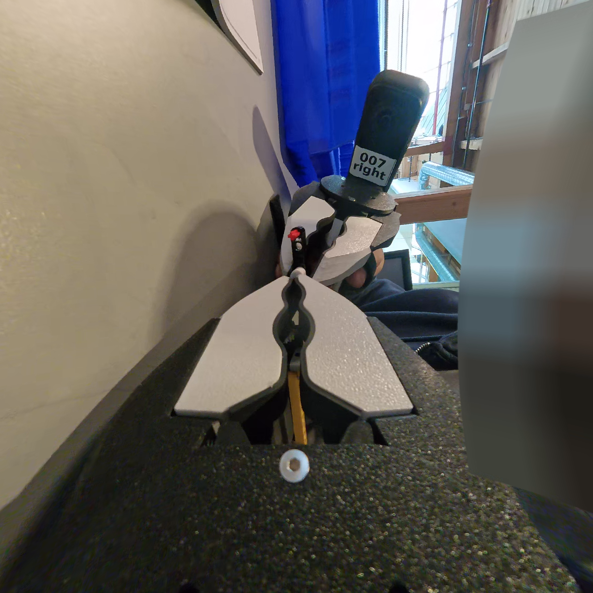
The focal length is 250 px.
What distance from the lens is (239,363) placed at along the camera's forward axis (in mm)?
77

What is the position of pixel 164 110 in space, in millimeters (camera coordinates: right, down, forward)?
(-52, -74, 99)

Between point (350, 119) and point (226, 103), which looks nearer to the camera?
point (226, 103)

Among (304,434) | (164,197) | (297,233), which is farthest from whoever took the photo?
(304,434)

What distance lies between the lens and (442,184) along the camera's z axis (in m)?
4.942

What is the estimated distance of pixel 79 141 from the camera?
0.220 feet

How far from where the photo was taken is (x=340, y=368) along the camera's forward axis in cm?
7.5

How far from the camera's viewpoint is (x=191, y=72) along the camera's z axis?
11.7cm

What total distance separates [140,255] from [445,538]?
0.103 meters

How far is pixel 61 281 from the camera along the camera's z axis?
0.061 m

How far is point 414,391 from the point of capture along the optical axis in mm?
68

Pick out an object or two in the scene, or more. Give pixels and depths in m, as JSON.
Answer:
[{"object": "blue curtain", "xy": [324, 96], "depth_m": 0.259}]

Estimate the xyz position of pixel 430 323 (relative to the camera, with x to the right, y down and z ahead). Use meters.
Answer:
(0.167, 0.034, 0.312)

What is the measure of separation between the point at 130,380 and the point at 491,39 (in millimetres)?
6941

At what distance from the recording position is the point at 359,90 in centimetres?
24.9

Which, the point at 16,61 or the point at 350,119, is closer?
the point at 16,61

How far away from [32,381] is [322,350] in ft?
0.236

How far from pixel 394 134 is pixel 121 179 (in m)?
0.205
